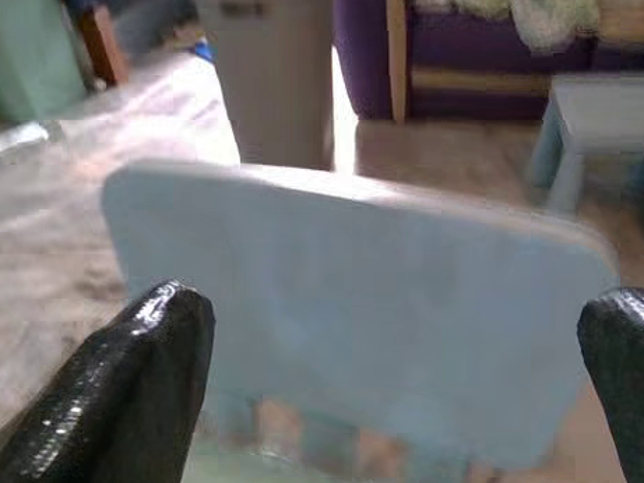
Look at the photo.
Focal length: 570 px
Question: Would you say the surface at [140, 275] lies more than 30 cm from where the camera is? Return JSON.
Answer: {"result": true}

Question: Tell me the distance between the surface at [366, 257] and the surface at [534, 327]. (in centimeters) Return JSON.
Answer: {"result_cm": 11.0}

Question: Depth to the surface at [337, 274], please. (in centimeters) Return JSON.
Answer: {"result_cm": 37.9}

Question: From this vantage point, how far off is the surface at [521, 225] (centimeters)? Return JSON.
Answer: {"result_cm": 32.0}

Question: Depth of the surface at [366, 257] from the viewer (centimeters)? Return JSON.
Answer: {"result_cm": 36.4}

